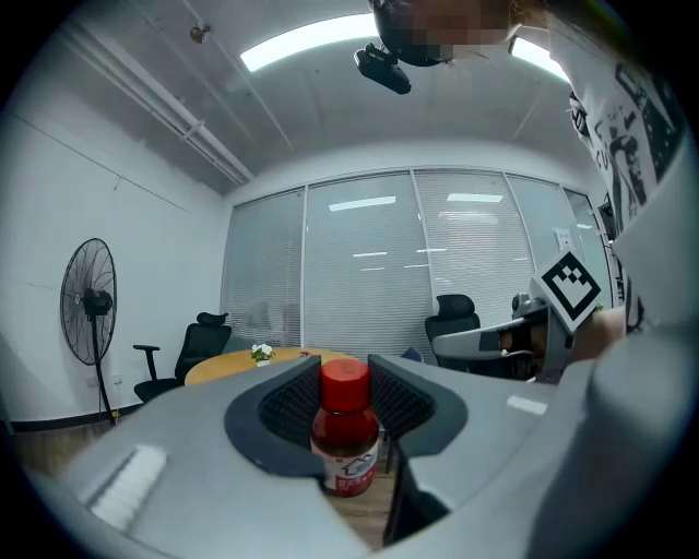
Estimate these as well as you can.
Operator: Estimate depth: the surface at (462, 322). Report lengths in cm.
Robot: 102.2 centimetres.
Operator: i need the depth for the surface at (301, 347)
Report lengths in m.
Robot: 1.360 metres.
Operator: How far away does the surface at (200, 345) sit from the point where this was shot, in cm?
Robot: 116.1 centimetres.
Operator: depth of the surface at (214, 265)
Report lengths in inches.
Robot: 65.4 inches.
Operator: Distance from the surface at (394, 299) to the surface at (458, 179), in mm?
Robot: 1388 millimetres.
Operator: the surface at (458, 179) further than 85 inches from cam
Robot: No.
